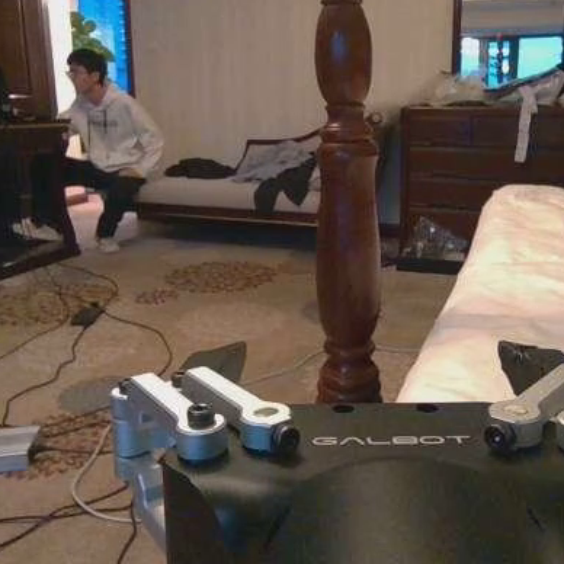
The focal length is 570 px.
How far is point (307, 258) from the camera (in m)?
3.423
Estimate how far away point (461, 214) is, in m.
3.340
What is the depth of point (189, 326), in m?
2.355
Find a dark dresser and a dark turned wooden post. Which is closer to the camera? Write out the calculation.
Dark dresser: at (458, 148), depth ≈ 327.3 cm
Dark turned wooden post: at (348, 223), depth ≈ 81.2 cm
Compare the depths: 81.2 < 327.3
Closer: dark turned wooden post
